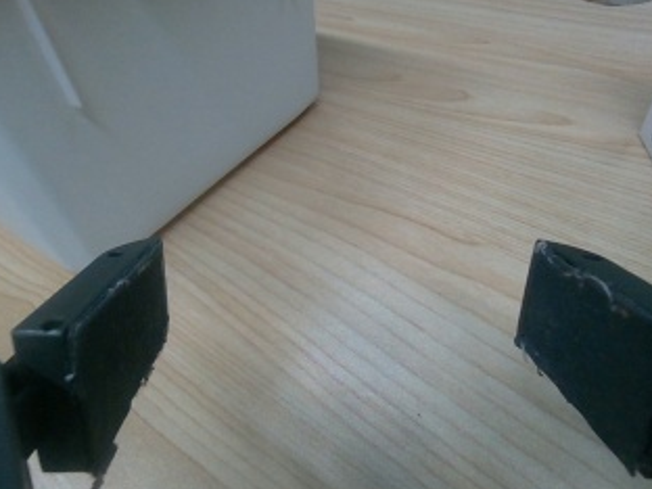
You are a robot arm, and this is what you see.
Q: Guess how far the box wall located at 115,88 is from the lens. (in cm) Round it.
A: It's roughly 14 cm from the lens.
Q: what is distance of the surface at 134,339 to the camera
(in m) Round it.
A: Somewhere near 0.08 m.
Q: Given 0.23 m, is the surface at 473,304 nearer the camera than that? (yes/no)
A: yes
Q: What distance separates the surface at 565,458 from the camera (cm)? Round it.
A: About 12 cm.
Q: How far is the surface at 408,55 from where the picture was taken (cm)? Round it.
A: Its depth is about 28 cm.
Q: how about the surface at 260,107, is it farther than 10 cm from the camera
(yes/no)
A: yes
